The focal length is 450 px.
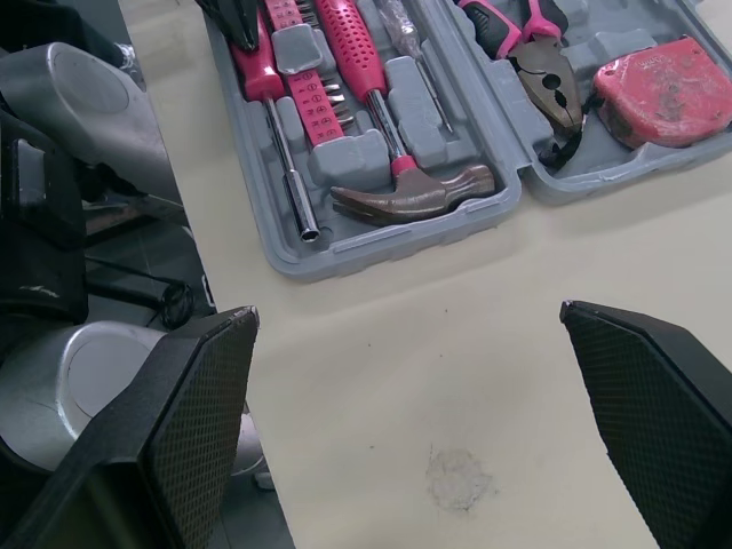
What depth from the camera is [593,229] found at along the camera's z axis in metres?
0.22

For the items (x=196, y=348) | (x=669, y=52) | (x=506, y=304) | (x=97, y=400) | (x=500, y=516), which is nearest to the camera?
(x=196, y=348)

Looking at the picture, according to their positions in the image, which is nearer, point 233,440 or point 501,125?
point 233,440

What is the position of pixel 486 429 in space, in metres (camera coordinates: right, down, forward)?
(0.049, 0.062, 0.187)

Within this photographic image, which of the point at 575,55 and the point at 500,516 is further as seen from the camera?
the point at 575,55

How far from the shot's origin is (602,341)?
8.5 cm

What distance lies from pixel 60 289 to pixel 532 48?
30.5 cm

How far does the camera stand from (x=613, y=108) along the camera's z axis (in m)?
0.22

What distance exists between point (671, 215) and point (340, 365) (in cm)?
17.7

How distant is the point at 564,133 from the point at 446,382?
13.5 centimetres

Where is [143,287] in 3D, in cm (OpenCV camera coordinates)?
(-42.9, 1.5, 85.6)

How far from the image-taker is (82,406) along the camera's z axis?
246 millimetres

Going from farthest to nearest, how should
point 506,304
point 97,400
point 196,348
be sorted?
point 97,400 > point 506,304 > point 196,348

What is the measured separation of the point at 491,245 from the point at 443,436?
0.09 metres

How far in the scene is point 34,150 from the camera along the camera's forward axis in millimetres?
268

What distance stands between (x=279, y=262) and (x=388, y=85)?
113mm

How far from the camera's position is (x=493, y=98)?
0.732ft

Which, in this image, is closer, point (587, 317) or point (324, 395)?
point (587, 317)

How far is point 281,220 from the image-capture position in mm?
209

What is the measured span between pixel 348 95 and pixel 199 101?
0.274ft

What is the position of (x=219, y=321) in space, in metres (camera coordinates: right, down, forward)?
(-0.028, 0.008, 0.085)

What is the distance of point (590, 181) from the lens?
0.670 ft

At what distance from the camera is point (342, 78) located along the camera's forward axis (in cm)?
23.9
